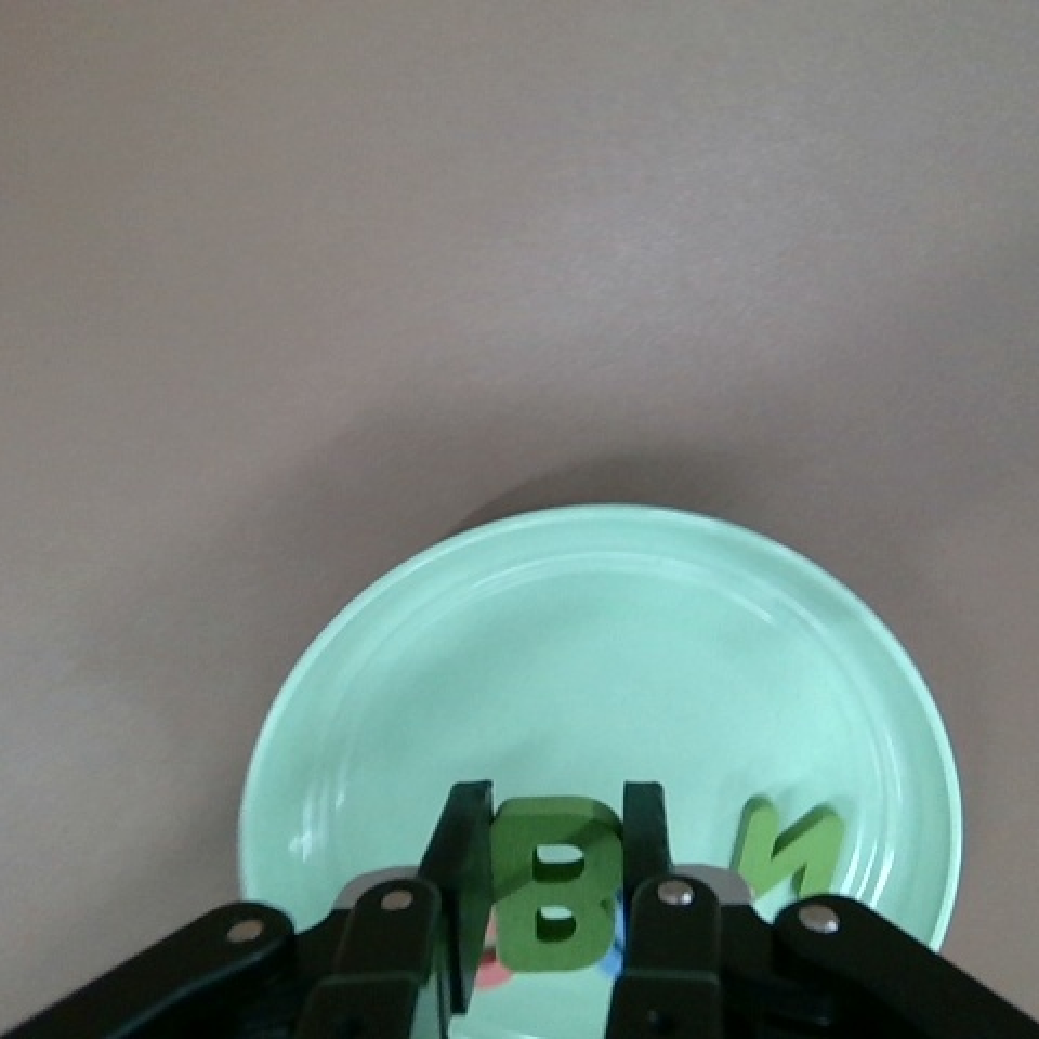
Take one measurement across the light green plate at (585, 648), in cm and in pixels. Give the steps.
True span ≈ 17.8 cm
Edges: (272, 710), (943, 731)
Span in pixels = √((943 - 272)² + (731 - 710)²) = 671 px
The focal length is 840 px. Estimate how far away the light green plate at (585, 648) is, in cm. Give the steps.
Depth = focal length × true span / span in pixels = 840 × 17.8 / 671 = 22.3 cm
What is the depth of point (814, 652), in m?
0.24
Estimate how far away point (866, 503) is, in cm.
24.0
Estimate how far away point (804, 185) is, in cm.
22.5
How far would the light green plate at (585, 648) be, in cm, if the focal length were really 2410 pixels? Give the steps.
Depth = focal length × true span / span in pixels = 2410 × 17.8 / 671 = 63.9 cm
